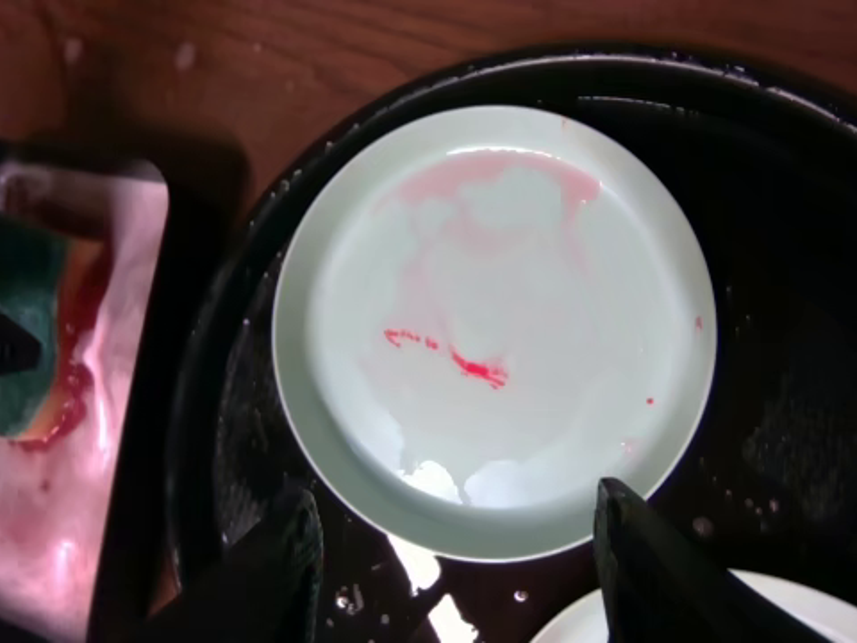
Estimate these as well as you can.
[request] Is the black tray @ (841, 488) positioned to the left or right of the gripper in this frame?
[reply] Right
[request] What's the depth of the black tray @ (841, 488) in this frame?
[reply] 208 mm
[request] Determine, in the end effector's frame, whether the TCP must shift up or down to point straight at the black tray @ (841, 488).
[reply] Down
